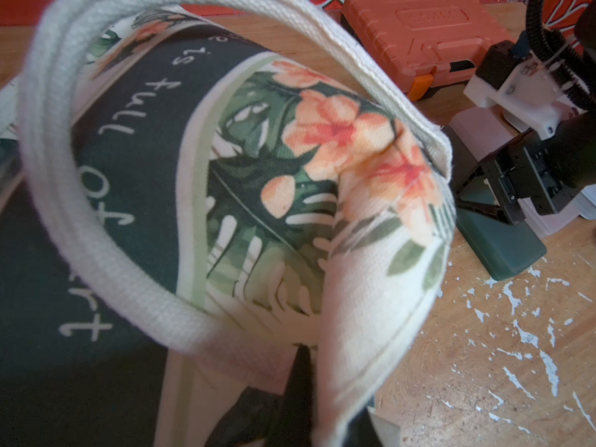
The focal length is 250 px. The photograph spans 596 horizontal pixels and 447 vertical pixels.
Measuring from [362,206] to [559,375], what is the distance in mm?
341

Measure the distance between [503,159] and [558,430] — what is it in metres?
0.25

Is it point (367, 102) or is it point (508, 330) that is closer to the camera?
point (367, 102)

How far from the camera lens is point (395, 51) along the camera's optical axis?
0.34m

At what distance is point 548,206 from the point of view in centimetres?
20.3

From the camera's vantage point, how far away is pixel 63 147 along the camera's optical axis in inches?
3.89

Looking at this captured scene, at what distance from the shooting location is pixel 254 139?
101 mm

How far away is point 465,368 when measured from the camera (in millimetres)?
241

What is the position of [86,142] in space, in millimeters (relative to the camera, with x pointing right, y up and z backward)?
(-81, 30, -103)

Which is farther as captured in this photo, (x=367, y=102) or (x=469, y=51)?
(x=469, y=51)

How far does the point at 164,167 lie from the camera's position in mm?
101

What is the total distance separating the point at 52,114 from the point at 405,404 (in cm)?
29.8

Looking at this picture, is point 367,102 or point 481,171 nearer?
point 367,102

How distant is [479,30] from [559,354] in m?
0.46

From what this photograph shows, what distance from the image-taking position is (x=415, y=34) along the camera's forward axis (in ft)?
1.18

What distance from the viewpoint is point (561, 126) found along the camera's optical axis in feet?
0.65

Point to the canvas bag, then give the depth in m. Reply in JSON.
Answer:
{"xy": [366, 294], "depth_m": 0.070}

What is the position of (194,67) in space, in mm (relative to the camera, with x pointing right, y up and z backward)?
(-46, 66, -116)
